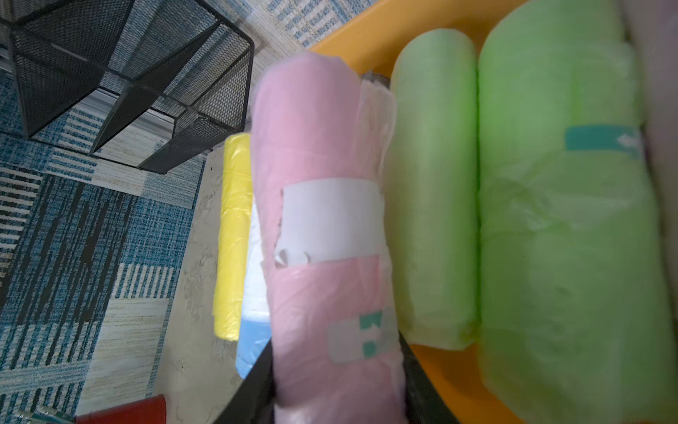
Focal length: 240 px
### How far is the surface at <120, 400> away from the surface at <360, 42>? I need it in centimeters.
76.8 cm

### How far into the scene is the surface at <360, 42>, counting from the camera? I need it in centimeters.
21.1 cm

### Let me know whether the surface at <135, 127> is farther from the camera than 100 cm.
nope

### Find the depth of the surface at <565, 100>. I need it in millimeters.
83 mm

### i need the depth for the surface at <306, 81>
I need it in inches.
3.1 in

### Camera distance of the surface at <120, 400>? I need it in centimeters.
50.9 cm

